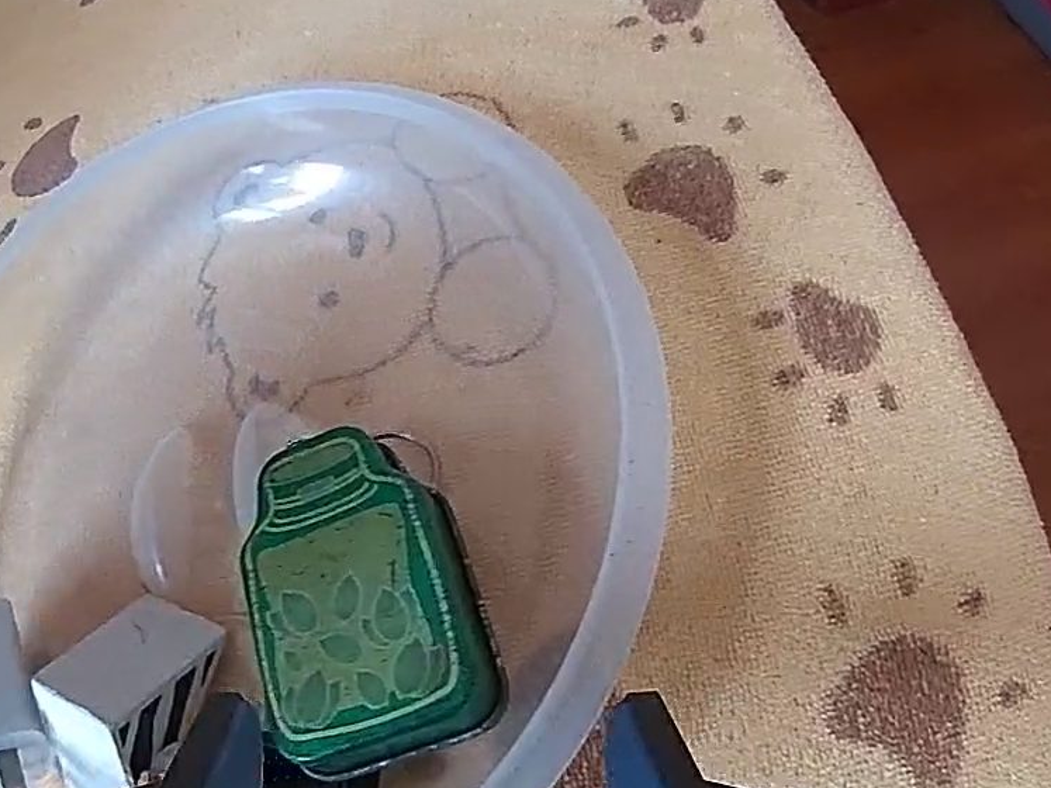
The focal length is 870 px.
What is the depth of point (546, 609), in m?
0.183
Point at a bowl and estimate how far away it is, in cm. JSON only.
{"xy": [381, 261], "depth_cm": 23.1}
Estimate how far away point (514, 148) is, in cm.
18.8
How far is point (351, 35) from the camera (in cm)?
27.4
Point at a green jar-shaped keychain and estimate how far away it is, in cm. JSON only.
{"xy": [374, 655], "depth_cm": 15.0}
